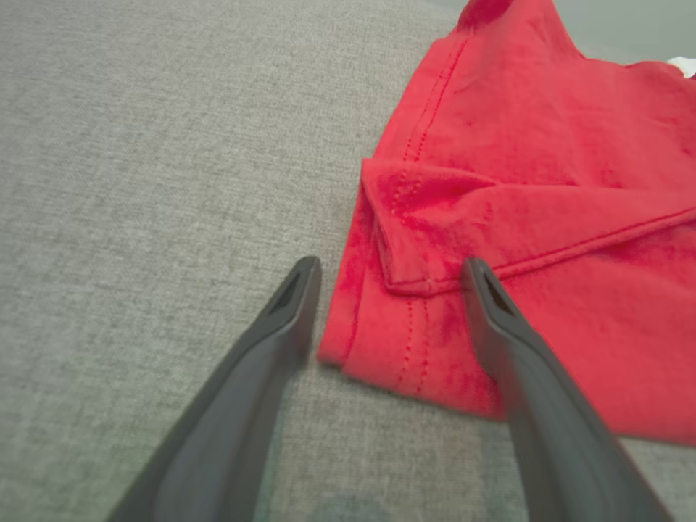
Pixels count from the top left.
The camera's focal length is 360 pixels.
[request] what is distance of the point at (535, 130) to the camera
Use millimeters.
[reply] 125
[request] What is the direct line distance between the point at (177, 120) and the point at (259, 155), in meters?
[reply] 0.034
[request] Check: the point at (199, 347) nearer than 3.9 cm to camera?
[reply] nope
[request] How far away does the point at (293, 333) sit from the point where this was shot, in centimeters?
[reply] 8.1
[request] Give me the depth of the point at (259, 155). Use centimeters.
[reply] 12.6
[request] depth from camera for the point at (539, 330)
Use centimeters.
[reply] 9.4
